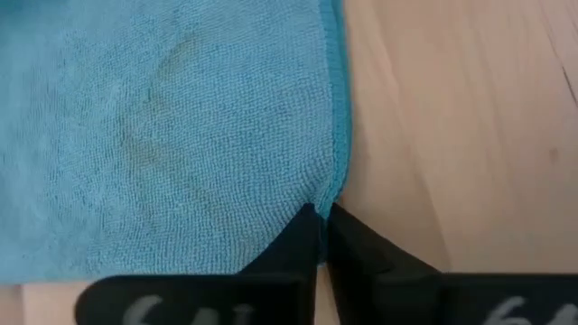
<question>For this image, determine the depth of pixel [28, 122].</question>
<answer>6.2 inches</answer>
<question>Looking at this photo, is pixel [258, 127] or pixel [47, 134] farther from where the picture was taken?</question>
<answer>Pixel [47, 134]</answer>
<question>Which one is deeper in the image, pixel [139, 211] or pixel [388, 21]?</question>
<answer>Pixel [139, 211]</answer>
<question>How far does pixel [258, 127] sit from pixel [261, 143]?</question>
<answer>0.3 inches</answer>
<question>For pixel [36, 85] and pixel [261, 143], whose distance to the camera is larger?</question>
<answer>Pixel [36, 85]</answer>
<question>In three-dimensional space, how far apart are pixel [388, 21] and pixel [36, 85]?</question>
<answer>7.3 inches</answer>
